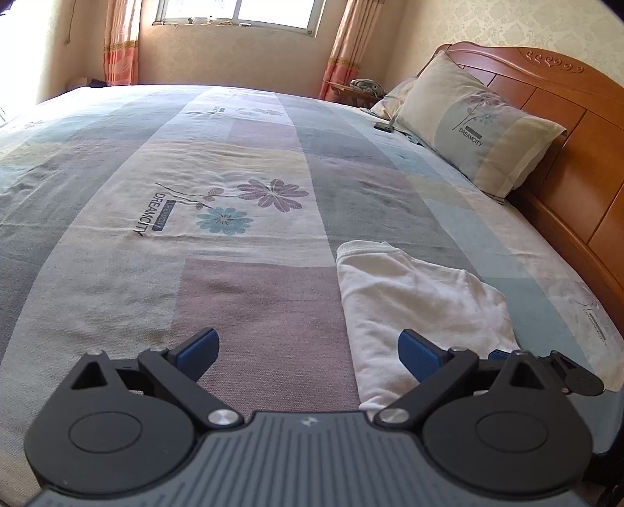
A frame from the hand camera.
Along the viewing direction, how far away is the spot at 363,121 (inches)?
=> 45.5 inches
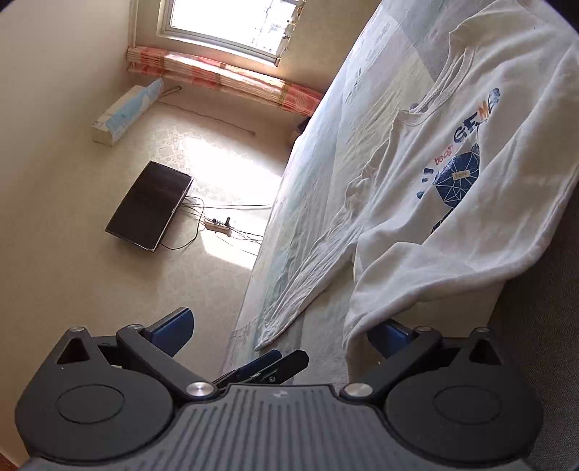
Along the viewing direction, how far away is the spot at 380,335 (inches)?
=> 4.4 inches
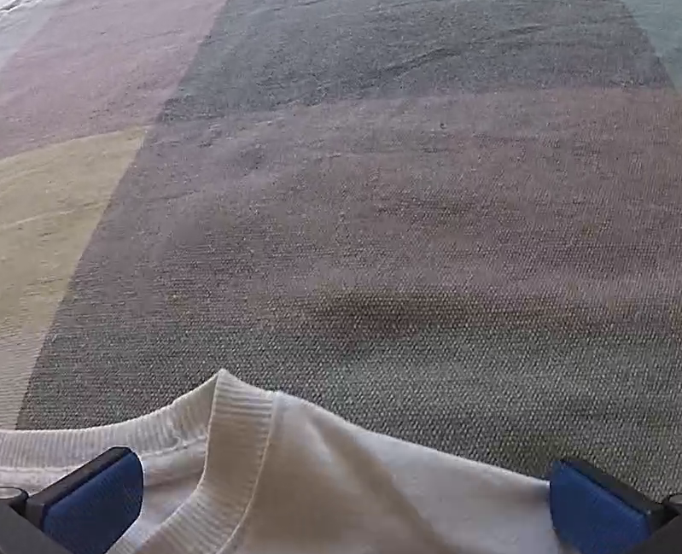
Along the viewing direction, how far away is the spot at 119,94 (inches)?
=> 12.7 inches
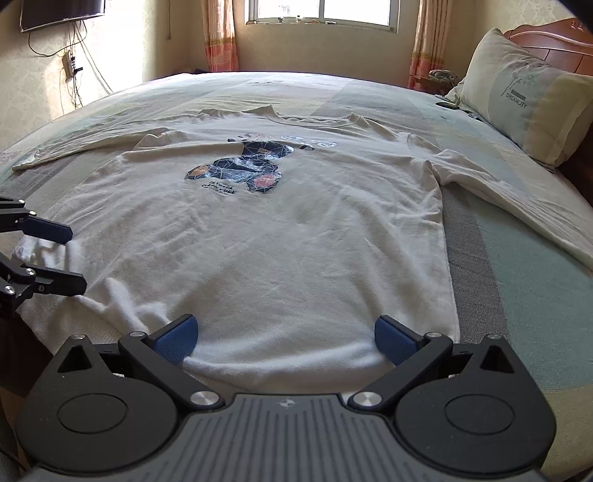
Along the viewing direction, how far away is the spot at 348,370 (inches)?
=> 4.9 inches
